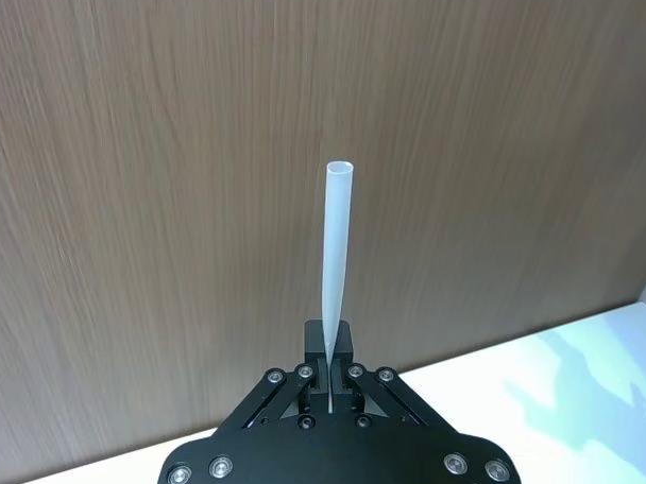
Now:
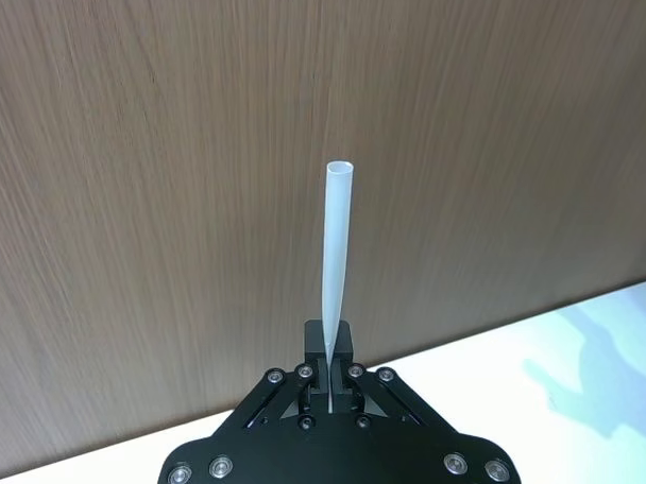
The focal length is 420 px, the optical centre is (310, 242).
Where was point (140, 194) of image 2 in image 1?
[161, 230]
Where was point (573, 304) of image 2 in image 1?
[551, 328]
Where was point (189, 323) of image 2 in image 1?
[197, 341]
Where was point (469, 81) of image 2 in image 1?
[443, 133]
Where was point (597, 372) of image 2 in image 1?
[572, 391]
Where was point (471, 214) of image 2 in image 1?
[450, 246]
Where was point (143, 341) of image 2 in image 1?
[156, 357]
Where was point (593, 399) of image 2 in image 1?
[567, 416]
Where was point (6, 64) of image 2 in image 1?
[62, 129]
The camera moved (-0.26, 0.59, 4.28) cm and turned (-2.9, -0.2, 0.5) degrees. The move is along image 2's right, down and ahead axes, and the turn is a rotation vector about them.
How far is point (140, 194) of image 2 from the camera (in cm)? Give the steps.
Same point in image 1: (161, 230)
Lens distortion: small
Corrected for the turn = (161, 230) rotated by (2.9, 0.2, -0.5) degrees = (162, 210)
Parallax in x = 162 − 140 = 22 px
Pixels from centre = 162 − 310 = -148 px
Depth = (focal length × move right − pixels from centre × move ahead) ÷ parallax = (420 × (-0.26) − (-148) × 4.28) ÷ 22 = (-109.2 − (-633.44)) ÷ 22 = 524.24 ÷ 22 = 23.8 cm
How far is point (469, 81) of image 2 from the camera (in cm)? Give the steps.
Same point in image 1: (443, 133)
Lens distortion: small
Corrected for the turn = (443, 133) rotated by (2.9, 0.2, -0.5) degrees = (446, 109)
Parallax in y = 109 − 81 = 28 px
Pixels from centre = 109 − 242 = -133 px
Depth = (focal length × move down − pixels from centre × move ahead) ÷ parallax = (420 × 0.59 − (-133) × 4.28) ÷ 28 = (247.8 − (-569.24)) ÷ 28 = 817.04 ÷ 28 = 29.2 cm
